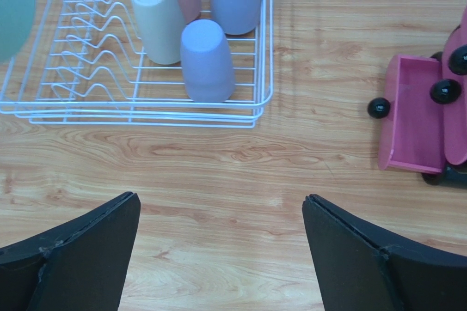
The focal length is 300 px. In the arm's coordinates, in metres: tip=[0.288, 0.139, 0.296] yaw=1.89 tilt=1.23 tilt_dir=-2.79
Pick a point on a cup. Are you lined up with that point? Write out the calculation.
Cup: pixel (207, 58)
Spot straight below the gripper: (240, 245)
Offset right in the image: about -0.031 m
Offset up in the image: about 0.216 m
Image right, in the arm's axes = (cos(yaw), sin(yaw)) = (cos(1.89), sin(1.89)) = (-0.314, 0.949)
Image up, in the arm's axes = (-sin(yaw), cos(yaw)) = (-0.949, -0.314)
Move = offset right * image right + offset up * image up = -0.031 * (-0.314, 0.949) + 0.216 * (-0.949, -0.314) = (-0.195, -0.097) m
Target = tip + move = (0.288, 0.139) + (-0.195, -0.097) = (0.093, 0.042) m
Distance to move = sqrt((-0.195)^2 + (-0.097)^2) = 0.218 m
Lined up (within 0.02 m)? 0.218 >= 0.02, so no
